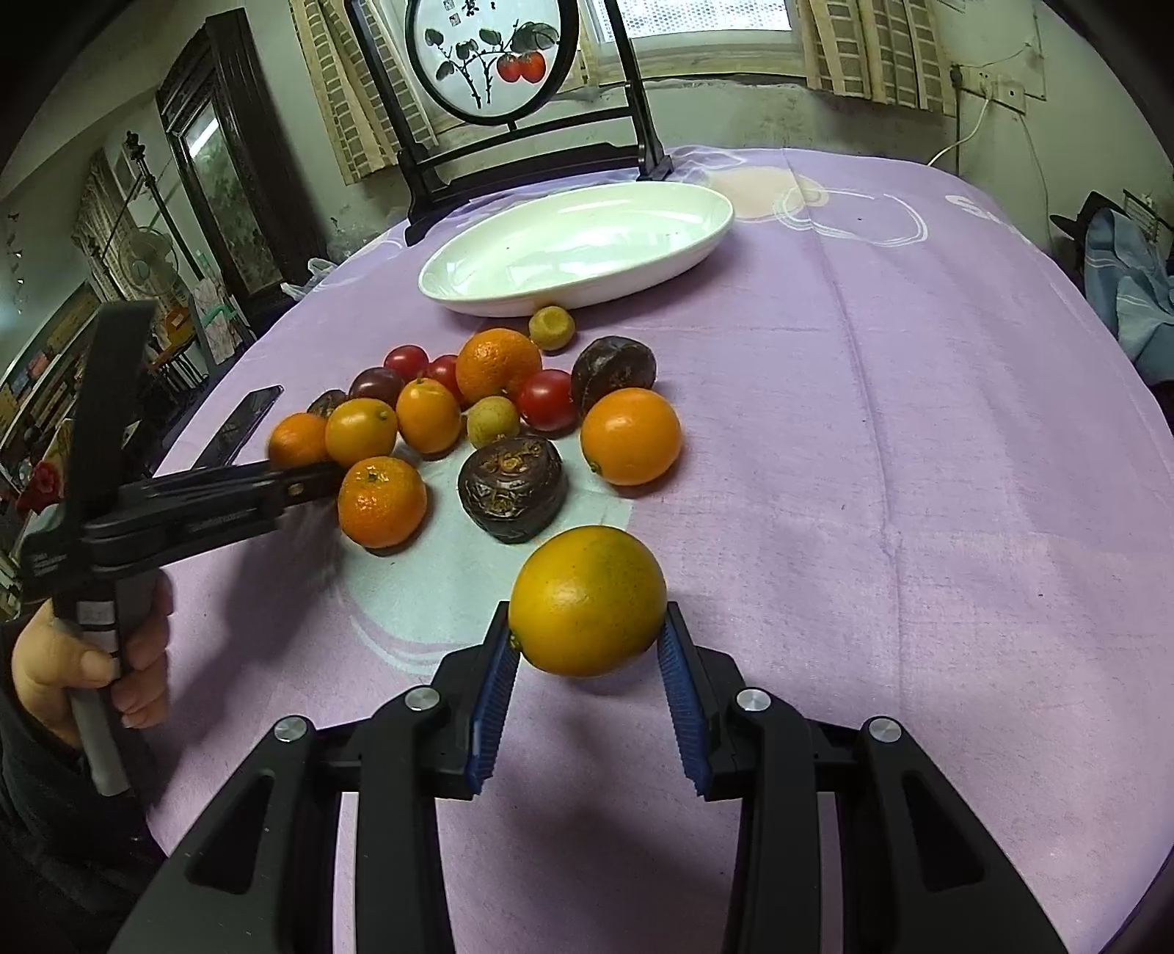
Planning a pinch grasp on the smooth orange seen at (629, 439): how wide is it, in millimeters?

38 millimeters

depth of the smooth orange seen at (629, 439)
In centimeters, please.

16.3 centimeters

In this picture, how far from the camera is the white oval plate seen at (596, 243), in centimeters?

34.5 centimeters

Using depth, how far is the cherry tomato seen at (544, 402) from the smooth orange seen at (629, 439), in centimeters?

5.7 centimeters

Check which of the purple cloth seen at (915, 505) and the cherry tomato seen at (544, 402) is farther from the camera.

the cherry tomato

